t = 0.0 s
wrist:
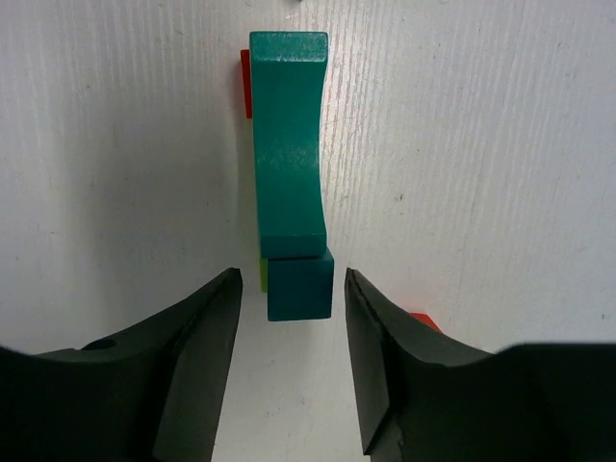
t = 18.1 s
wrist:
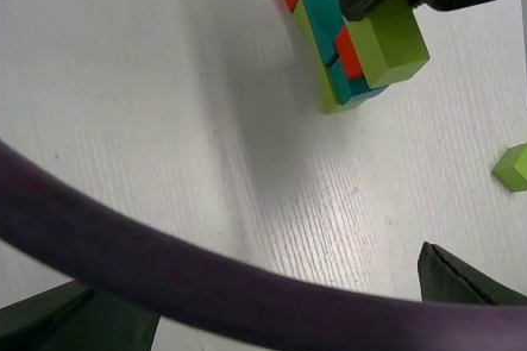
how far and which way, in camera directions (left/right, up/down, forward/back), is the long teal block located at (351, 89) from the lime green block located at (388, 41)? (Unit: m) left 0.014, then down 0.012, then forward 0.050
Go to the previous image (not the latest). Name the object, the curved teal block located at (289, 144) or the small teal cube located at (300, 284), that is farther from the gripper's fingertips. curved teal block
